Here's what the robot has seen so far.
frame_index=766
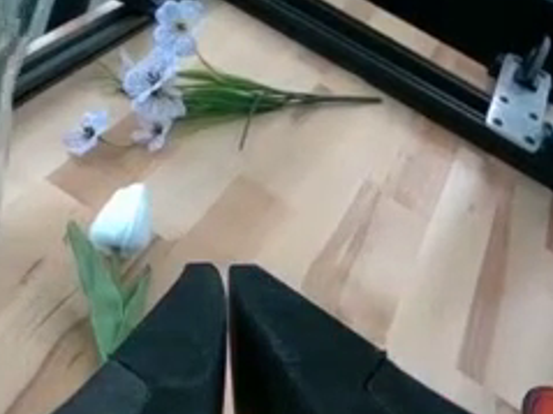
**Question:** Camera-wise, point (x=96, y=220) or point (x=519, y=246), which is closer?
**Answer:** point (x=96, y=220)

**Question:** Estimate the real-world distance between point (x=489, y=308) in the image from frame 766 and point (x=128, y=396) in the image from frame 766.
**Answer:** approx. 493 mm

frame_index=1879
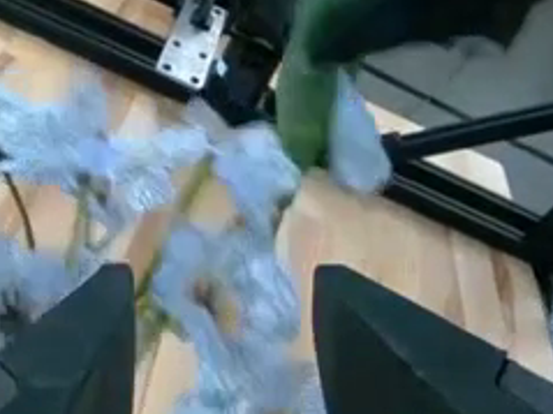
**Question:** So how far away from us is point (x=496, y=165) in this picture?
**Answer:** approx. 956 mm

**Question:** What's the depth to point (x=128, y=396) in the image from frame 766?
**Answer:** approx. 66 mm

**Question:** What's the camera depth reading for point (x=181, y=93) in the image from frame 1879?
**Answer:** approx. 742 mm

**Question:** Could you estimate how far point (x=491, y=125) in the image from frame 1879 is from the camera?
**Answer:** approx. 744 mm

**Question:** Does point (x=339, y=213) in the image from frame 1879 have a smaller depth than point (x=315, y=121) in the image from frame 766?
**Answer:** no

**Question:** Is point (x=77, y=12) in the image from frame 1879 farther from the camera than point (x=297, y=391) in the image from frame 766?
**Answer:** yes

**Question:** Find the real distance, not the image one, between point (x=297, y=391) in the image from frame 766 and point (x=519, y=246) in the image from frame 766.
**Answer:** approx. 563 mm

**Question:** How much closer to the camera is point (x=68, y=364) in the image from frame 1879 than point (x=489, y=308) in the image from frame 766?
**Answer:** 461 mm

